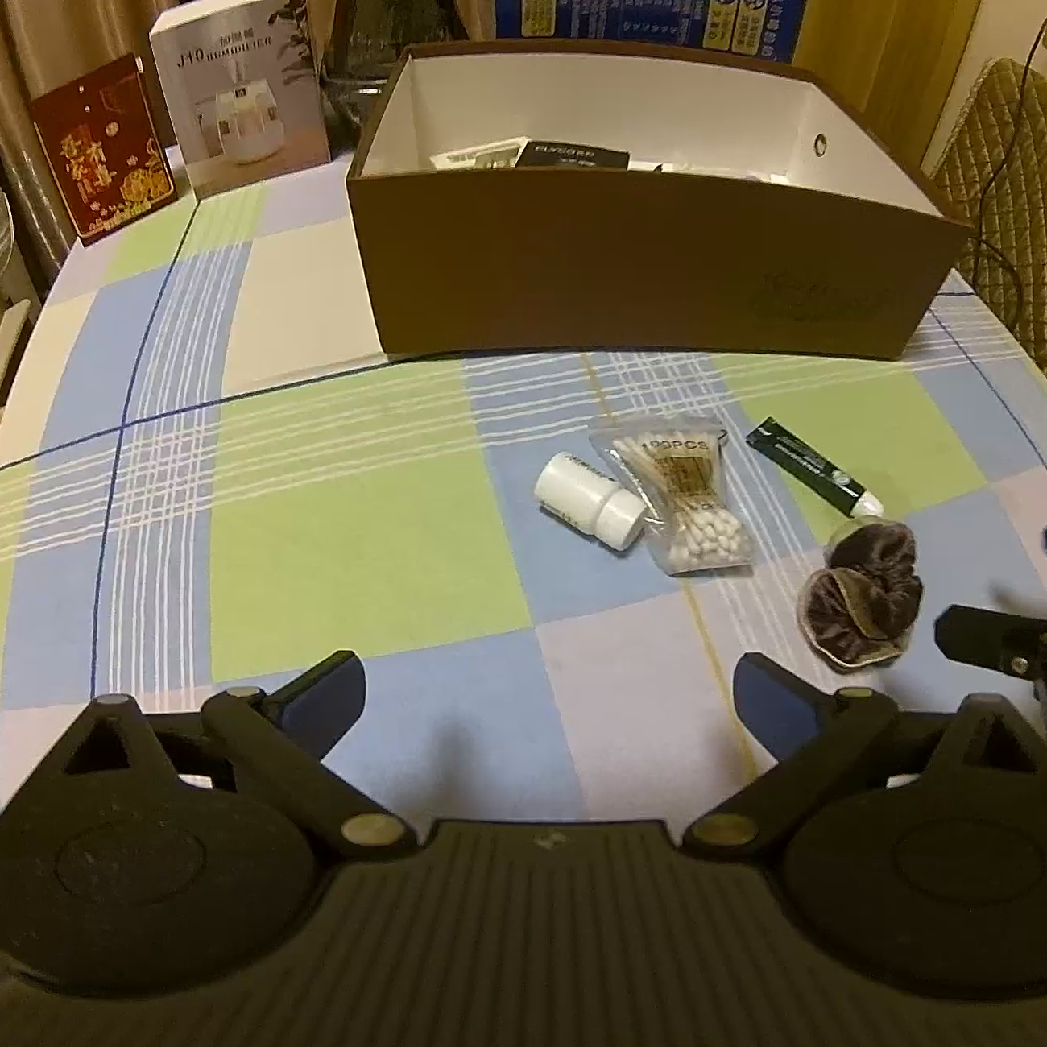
> Would the white pill bottle at pixel <573, 489> overhang the gripper less than the brown cardboard box at pixel <833, 259> does?
yes
> If a camera held a short fixed distance away must tile images to capture a whole object, which of the white pill bottle at pixel <573, 489> or the brown cardboard box at pixel <833, 259> would need fewer tiles?
the white pill bottle
